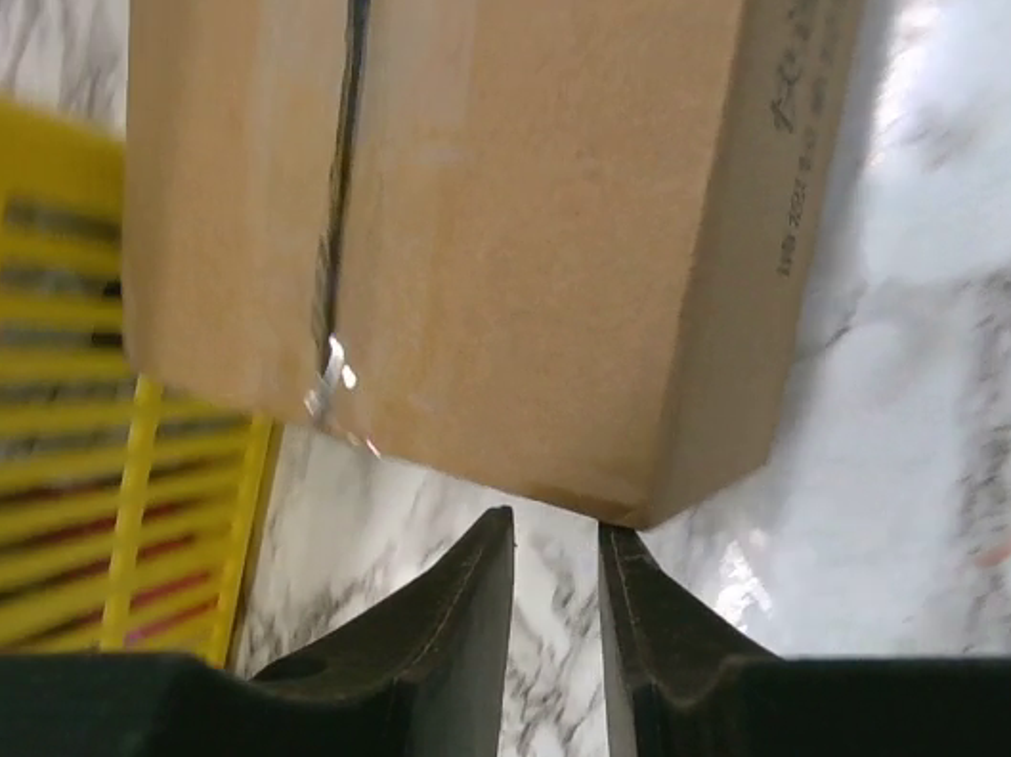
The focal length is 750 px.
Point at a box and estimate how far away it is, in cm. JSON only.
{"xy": [511, 199], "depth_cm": 13.3}
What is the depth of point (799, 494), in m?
0.21
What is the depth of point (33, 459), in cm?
19.6
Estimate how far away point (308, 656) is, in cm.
7.8
